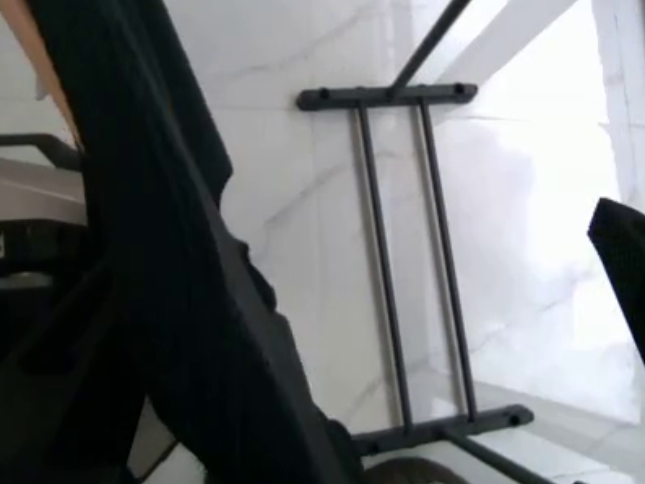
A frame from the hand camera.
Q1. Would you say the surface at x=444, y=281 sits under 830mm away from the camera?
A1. nope

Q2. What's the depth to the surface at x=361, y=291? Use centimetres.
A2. Maybe 107.5cm.

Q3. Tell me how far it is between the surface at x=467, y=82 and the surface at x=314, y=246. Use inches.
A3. I'd say 20.1in.

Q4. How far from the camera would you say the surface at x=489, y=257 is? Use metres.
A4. About 1.129m.

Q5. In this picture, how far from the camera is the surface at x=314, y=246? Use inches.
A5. It's about 42.1in away.

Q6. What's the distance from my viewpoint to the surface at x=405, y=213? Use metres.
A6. The camera is 1.109m from the surface at x=405, y=213.

